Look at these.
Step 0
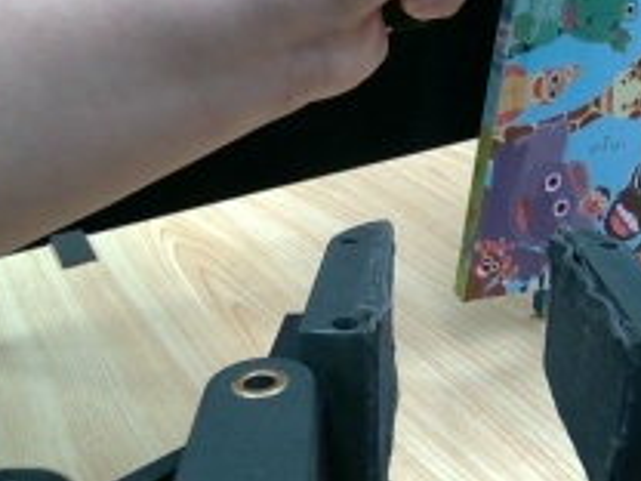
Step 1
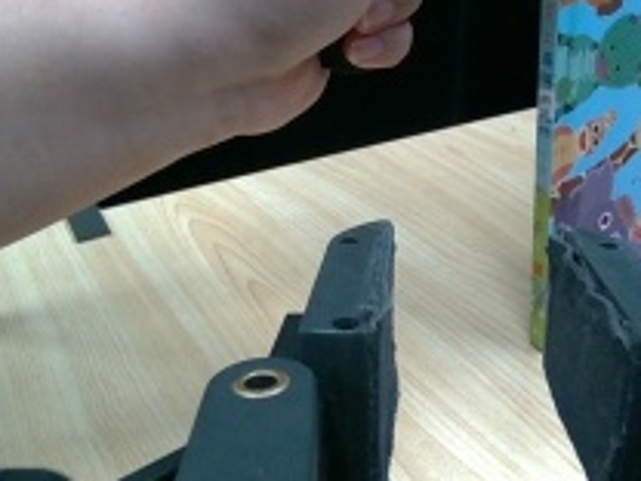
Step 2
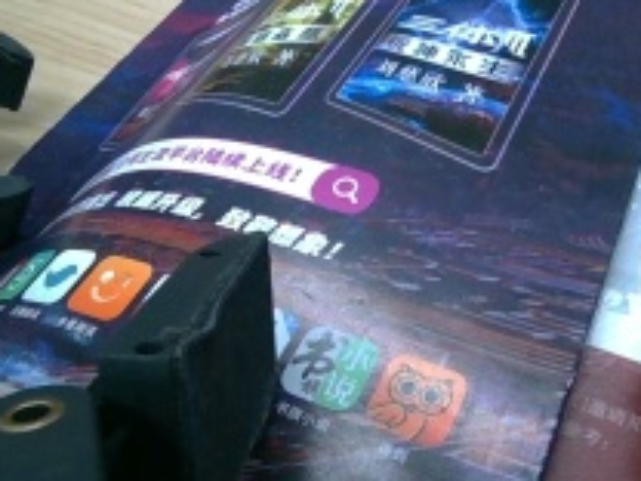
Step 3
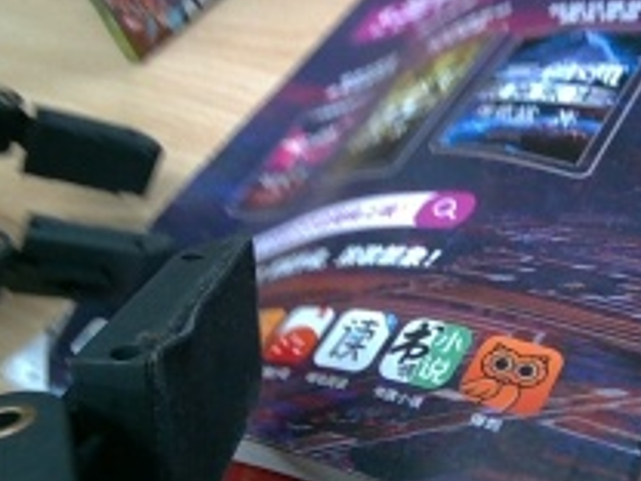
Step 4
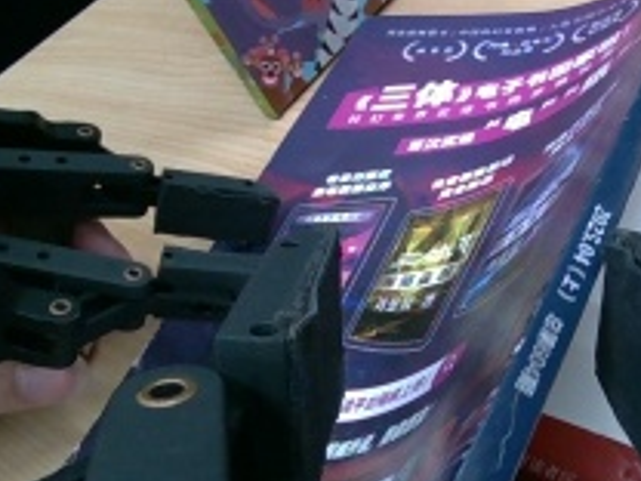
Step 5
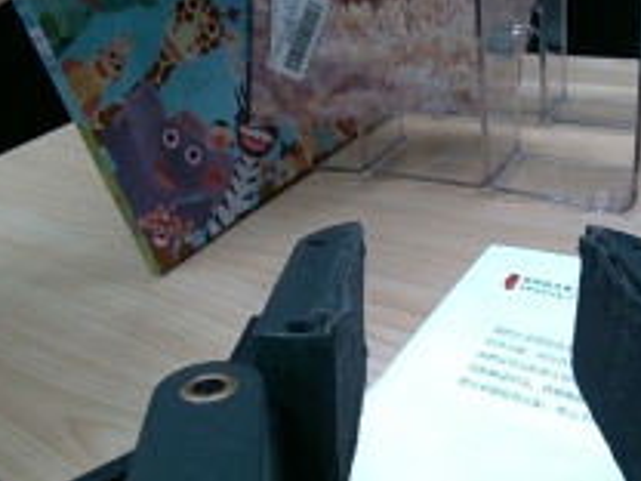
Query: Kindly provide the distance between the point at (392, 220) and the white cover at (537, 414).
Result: 19.6 cm
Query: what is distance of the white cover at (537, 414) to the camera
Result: 17.9 cm
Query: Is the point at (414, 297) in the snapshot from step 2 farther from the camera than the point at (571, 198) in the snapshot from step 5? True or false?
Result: false
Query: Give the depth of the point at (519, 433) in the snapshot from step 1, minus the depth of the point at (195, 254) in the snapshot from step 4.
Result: 6.5 cm
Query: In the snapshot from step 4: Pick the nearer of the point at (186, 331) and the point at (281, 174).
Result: the point at (186, 331)
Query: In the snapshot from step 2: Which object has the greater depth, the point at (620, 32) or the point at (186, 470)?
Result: the point at (620, 32)
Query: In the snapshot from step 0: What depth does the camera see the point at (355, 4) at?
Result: 20.0 cm
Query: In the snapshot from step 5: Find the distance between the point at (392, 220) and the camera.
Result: 36.4 cm
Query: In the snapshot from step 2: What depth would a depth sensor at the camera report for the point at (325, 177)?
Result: 13.8 cm
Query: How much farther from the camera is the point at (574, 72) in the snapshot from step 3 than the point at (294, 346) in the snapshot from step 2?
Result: 6.8 cm
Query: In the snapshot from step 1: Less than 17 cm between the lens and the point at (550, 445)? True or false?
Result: false
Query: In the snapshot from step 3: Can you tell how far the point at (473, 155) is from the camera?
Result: 17.2 cm
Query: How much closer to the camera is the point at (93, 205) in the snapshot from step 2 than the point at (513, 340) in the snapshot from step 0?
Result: 19.2 cm
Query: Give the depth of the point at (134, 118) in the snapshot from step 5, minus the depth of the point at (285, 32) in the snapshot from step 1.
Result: 13.4 cm
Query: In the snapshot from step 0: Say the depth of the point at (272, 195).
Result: 52.7 cm
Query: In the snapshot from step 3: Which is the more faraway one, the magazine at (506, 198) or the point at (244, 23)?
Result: the point at (244, 23)
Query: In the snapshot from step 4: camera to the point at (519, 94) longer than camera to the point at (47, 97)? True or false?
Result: false
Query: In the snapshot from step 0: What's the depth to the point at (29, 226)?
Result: 20.8 cm
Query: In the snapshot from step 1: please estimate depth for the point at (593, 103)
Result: 27.3 cm
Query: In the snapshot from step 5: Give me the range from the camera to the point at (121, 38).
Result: 33.1 cm
